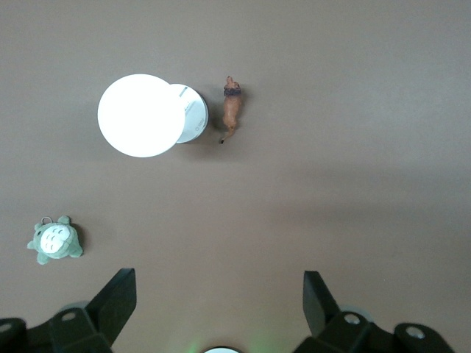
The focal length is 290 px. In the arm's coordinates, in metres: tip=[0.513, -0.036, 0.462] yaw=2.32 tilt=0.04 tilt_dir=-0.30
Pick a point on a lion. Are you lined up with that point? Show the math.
Lion: at (232, 107)
Where the gripper would land: (241, 184)
Gap right in the image: about -0.013 m
Gap up in the image: about 0.157 m
Image right, in the arm's axes = (cos(yaw), sin(yaw)) = (cos(2.32), sin(2.32)) = (-0.681, 0.732)
Image up, in the arm's axes = (-sin(yaw), cos(yaw)) = (-0.732, -0.681)
Move = gap right * image right + gap up * image up = -0.013 * (-0.681, 0.732) + 0.157 * (-0.732, -0.681) = (-0.106, -0.116) m
Target = tip + move = (0.513, -0.036) + (-0.106, -0.116) = (0.407, -0.152) m
Length of the move = sqrt((-0.106)^2 + (-0.116)^2) = 0.157 m
Lined up (within 0.02 m)? 0.157 >= 0.02, so no
